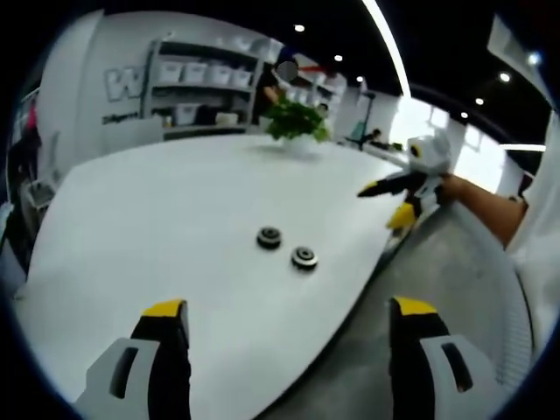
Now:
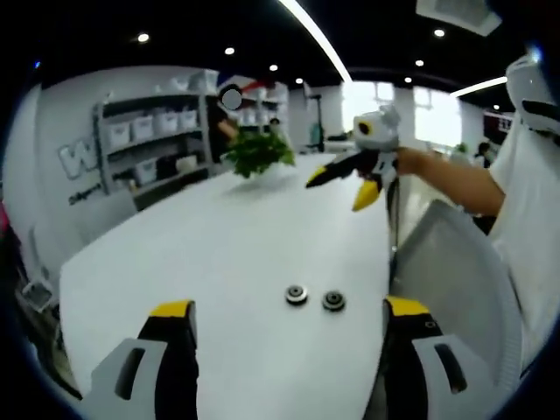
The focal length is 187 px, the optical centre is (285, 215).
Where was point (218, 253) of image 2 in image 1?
[217, 185]
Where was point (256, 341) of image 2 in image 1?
[207, 264]
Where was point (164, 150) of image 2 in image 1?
[209, 100]
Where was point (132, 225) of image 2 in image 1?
[153, 151]
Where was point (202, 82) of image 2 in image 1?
[265, 49]
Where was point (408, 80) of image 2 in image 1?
[464, 115]
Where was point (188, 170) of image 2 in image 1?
[226, 125]
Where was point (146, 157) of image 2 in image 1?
[189, 100]
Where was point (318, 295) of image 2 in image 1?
[292, 246]
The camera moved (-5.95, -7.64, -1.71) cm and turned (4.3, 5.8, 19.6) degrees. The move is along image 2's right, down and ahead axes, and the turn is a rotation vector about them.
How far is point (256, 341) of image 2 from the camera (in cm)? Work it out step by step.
Match in image 1: (207, 264)
Lens distortion: too large to triangulate
Depth by eye ≈ 25.5 cm
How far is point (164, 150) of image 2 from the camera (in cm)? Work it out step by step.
Match in image 1: (209, 100)
Lens distortion: too large to triangulate
Depth by eye ≈ 224.4 cm
